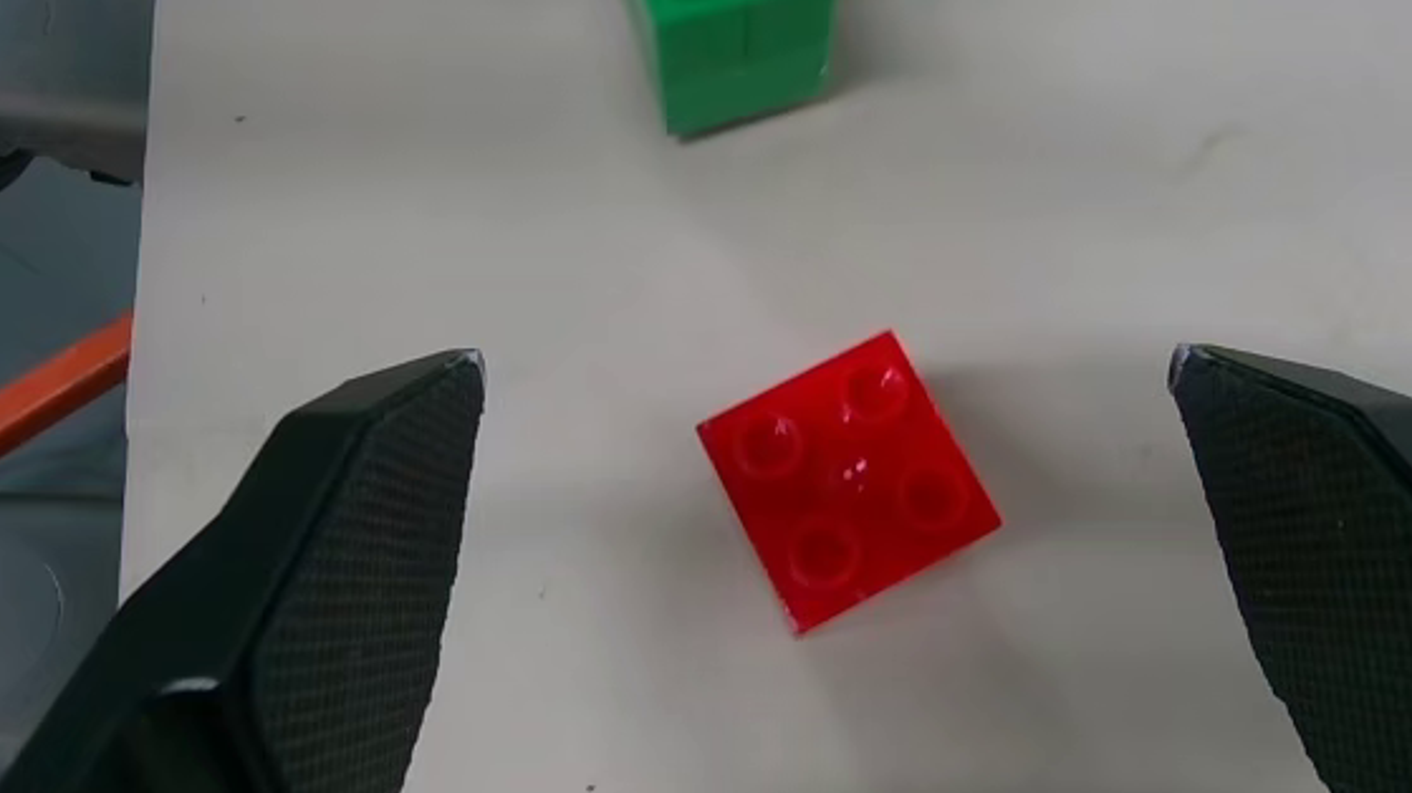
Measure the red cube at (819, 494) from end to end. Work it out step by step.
Physical size ≈ 2.9 cm
Opposite edges: (746, 531), (949, 429)
Size in the image = √((949 − 746)² + (531 − 429)²) = 227 px
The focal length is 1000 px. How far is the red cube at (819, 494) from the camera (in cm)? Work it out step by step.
Depth = focal length × physical size / size in the image = 1000 × 2.9 / 227 = 12.8 cm
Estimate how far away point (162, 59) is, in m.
0.191
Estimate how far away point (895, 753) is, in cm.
13.9
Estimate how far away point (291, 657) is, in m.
0.060
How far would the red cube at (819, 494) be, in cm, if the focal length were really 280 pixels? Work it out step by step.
Depth = focal length × physical size / size in the image = 280 × 2.9 / 227 = 3.6 cm
